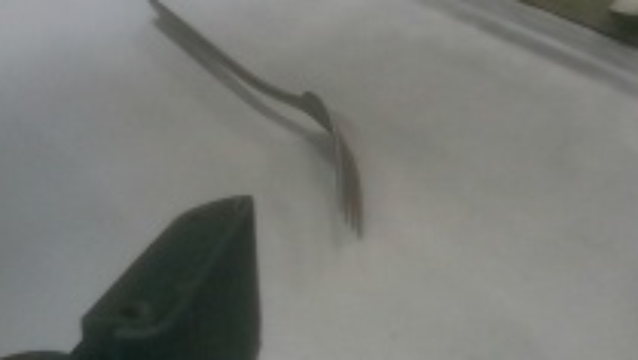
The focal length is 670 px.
Could you estimate how far pixel (44, 13) is from the camera in inches?
Answer: 14.8 inches
Of pixel (489, 254) and pixel (74, 239), which has the smaller depth?
Answer: Pixel (489, 254)
Between pixel (612, 90) and pixel (471, 291), how far is it in inches?
Answer: 4.1 inches
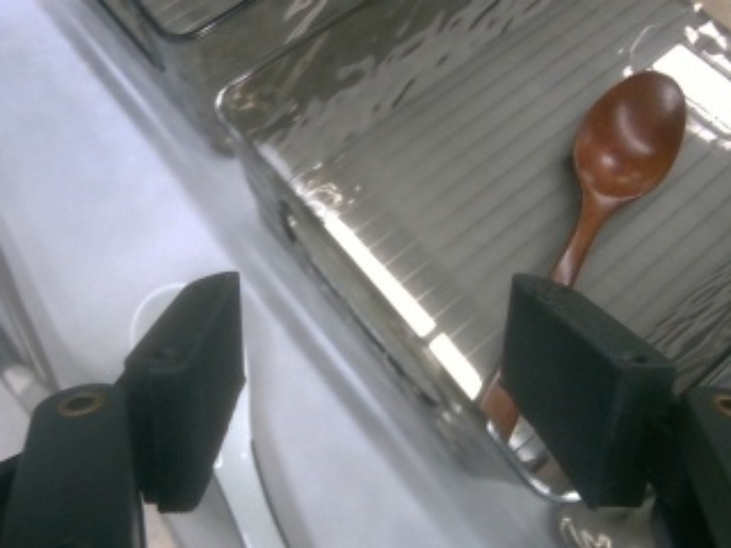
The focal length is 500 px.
Could you estimate how far pixel (295, 359) is from the camera in inches?
Answer: 8.1 inches
Of pixel (291, 67) and pixel (110, 359), which has the smaller depth?
Answer: Pixel (291, 67)
Between pixel (291, 67) and pixel (563, 23), how far is it in inches?
Answer: 6.7 inches
